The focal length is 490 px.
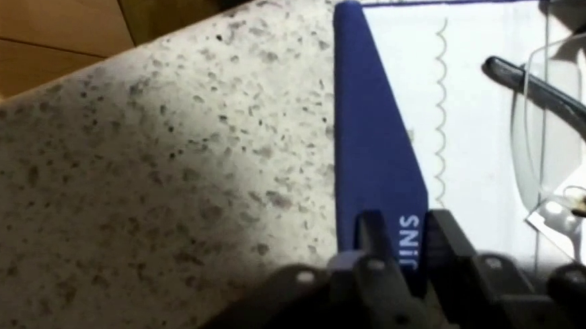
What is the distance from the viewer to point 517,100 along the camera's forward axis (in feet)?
0.560

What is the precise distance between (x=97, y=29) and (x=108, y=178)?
3.000 ft

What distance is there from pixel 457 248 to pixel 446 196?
44 mm

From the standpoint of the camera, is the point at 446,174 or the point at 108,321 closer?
the point at 446,174

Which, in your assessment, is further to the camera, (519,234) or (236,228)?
(236,228)

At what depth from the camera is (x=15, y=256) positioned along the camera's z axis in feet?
0.701

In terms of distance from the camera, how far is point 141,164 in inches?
7.87

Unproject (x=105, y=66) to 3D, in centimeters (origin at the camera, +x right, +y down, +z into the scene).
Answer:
(-7.4, -3.9, 20.2)

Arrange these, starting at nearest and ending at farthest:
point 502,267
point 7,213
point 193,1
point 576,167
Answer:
point 502,267 → point 576,167 → point 7,213 → point 193,1

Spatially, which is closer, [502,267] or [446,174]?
[502,267]

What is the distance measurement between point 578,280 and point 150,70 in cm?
16.2

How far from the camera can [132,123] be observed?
0.653 ft

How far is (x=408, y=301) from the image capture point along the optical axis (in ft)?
0.335

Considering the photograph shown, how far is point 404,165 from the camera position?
0.171 m

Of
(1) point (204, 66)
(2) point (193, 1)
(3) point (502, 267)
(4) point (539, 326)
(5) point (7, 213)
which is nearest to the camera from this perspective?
(4) point (539, 326)

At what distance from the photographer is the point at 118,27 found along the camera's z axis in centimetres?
113.2

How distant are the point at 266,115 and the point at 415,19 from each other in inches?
2.52

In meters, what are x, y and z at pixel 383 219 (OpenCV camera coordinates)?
(0.029, 0.018, 0.156)

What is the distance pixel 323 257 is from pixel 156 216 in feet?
0.228

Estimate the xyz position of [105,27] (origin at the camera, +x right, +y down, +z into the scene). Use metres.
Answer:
(-0.390, -0.286, 1.060)

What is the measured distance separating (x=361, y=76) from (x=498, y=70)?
0.047 meters

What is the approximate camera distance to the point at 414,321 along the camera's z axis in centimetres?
9.4

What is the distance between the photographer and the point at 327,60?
18.2cm
